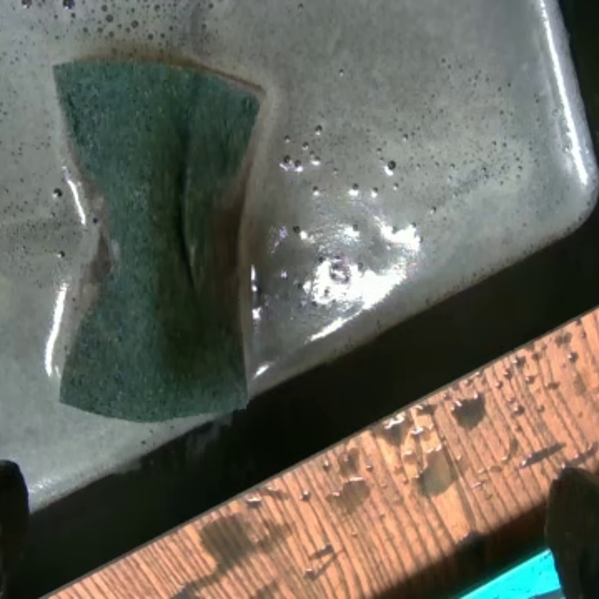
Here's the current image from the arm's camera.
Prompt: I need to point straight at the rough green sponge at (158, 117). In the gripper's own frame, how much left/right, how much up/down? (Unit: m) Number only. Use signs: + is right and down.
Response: -0.029, -0.055

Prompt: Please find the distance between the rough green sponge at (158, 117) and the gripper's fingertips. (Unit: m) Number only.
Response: 0.086

